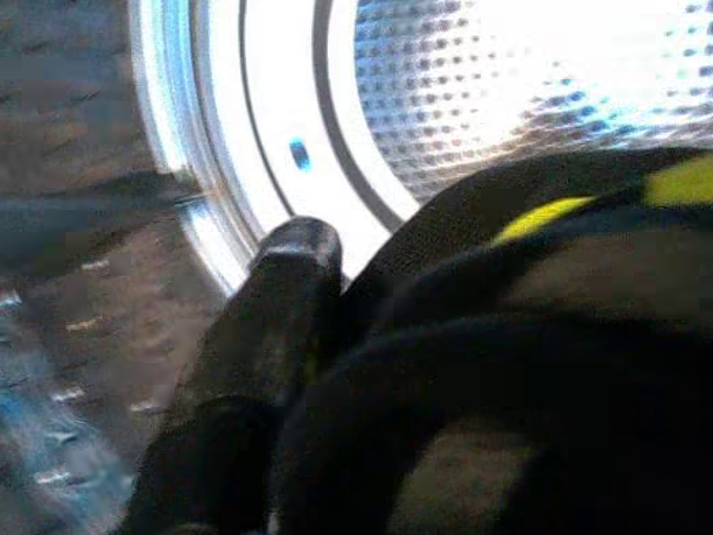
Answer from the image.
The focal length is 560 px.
[INFO] deeper object, the dark yellow-striped garment at (567,337) vs pixel (336,167): Pixel (336,167)
[INFO] camera proximity pixel (58,395) vs pixel (706,113): Pixel (58,395)
[INFO] viewer distance to pixel (247,18): 41.3 cm
[INFO] distance camera to pixel (501,38): 39.9 cm
